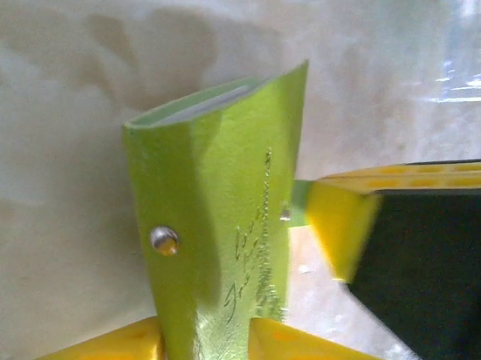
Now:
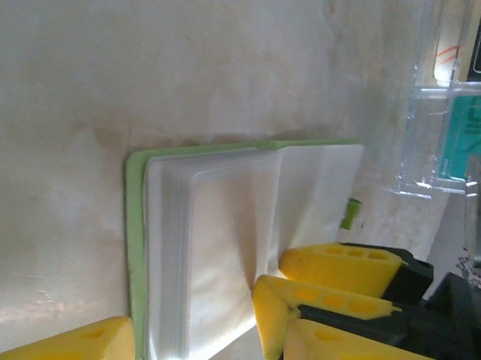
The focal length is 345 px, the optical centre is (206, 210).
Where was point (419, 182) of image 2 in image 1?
[472, 82]
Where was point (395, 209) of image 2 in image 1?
[441, 123]
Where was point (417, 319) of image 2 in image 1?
moved
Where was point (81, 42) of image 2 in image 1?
out of view
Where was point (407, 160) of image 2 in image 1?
[453, 56]
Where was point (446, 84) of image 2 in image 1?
out of view
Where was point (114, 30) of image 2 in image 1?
out of view
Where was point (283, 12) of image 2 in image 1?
out of view
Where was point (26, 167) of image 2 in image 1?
out of view
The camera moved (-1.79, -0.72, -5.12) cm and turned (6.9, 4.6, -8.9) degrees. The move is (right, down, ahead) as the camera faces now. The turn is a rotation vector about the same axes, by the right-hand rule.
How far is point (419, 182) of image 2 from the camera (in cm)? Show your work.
Same point in image 1: (472, 82)
Lens distortion: small
Corrected for the turn = (472, 82) rotated by (-6.9, -4.6, 8.9) degrees = (436, 170)
Parallax in x = 436 - 419 = 17 px
Pixels from centre = 436 - 206 = 230 px
Depth = (focal length * move right - pixels from centre * move ahead) / parallax = (345 * (-1.79) - 230 * (-5.12)) / 17 = (-617.55 - (-1177.6)) / 17 = 560.05 / 17 = 32.9 cm
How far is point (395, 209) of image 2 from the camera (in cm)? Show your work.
Same point in image 1: (441, 123)
Lens distortion: small
Corrected for the turn = (441, 123) rotated by (-6.9, -4.6, 8.9) degrees = (406, 202)
Parallax in x = 406 - 395 = 11 px
Pixels from centre = 406 - 206 = 200 px
Depth = (focal length * move right - pixels from centre * move ahead) / parallax = (345 * (-1.79) - 200 * (-5.12)) / 11 = (-617.55 - (-1024)) / 11 = 406.45 / 11 = 36.9 cm
